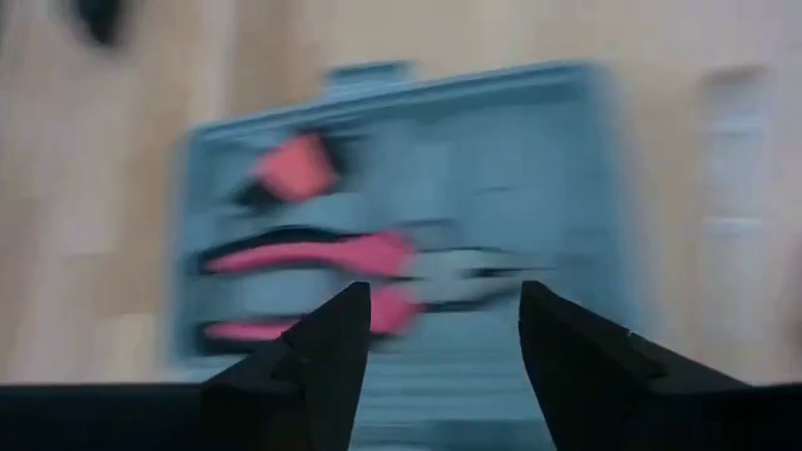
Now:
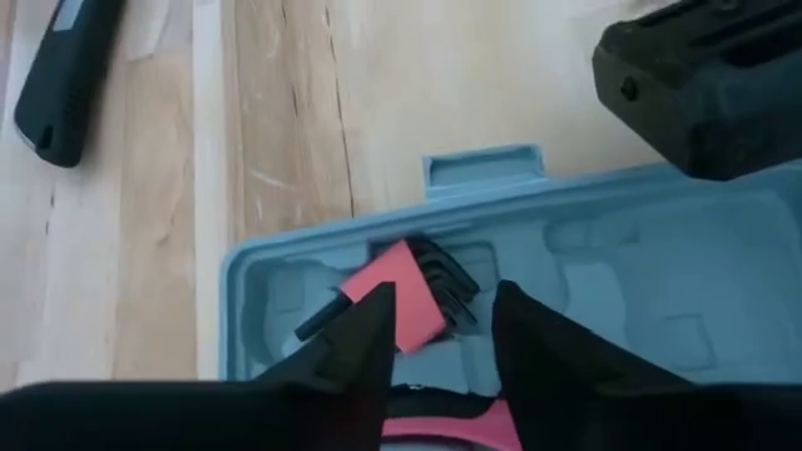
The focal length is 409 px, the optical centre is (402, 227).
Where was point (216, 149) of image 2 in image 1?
[220, 49]
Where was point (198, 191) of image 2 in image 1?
[202, 80]
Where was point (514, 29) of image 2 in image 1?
out of view
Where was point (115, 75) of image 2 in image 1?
out of view
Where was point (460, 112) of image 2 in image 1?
[408, 38]
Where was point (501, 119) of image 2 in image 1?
[438, 46]
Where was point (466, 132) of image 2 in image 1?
[410, 53]
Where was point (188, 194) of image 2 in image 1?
[194, 82]
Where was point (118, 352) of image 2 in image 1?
[127, 195]
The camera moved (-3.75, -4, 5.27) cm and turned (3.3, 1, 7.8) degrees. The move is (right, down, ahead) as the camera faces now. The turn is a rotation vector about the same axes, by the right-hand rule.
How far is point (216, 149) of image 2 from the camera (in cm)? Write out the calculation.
Same point in image 1: (220, 49)
Lens distortion: small
With the camera's turn undone = (220, 49) rotated by (-3.3, -1, -7.8) degrees = (195, 101)
Parallax in y = 101 - 149 = -48 px
Pixels from centre = 101 - 227 = -126 px
Depth = (focal length * move down - pixels from centre * move ahead) / parallax = (409 * (-4) - (-126) * 5.27) / (-48) = (-1636 - (-664.02)) / (-48) = -971.98 / (-48) = 20.2 cm
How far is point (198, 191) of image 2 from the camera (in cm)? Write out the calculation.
Same point in image 1: (202, 80)
Lens distortion: small
With the camera's turn undone = (202, 80) rotated by (-3.3, -1, -7.8) degrees = (180, 133)
Parallax in y = 133 - 191 = -58 px
Pixels from centre = 133 - 227 = -94 px
Depth = (focal length * move down - pixels from centre * move ahead) / parallax = (409 * (-4) - (-94) * 5.27) / (-58) = (-1636 - (-495.38)) / (-58) = -1140.62 / (-58) = 19.7 cm
